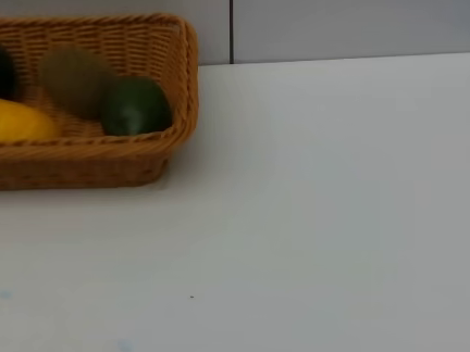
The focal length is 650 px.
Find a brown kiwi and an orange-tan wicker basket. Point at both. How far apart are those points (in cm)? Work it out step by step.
Brown kiwi: pixel (77, 77), depth ≈ 54.8 cm
Orange-tan wicker basket: pixel (155, 47), depth ≈ 60.3 cm
Difference in the image plane ≈ 7.2 cm
Depth difference = 60.3 − 54.8 = 5.5 cm
Total distance = √(difference in the image plane² + depth difference²) = √(7.2² + 5.5²) = 9.1 cm
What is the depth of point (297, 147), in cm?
54.6
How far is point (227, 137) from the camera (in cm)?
55.9
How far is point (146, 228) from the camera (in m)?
0.48
